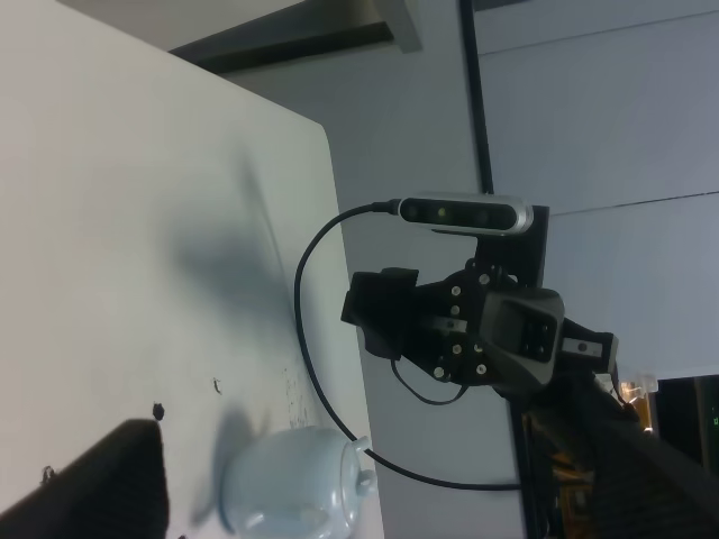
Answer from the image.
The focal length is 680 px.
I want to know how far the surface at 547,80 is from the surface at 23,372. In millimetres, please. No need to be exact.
approximately 1025 millimeters
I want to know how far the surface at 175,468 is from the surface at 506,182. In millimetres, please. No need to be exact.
approximately 865 millimeters
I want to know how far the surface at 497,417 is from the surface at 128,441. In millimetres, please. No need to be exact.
approximately 1165 millimeters
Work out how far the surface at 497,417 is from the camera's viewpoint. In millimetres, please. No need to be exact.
approximately 1218 millimeters
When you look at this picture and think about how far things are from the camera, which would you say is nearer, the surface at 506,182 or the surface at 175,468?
the surface at 175,468
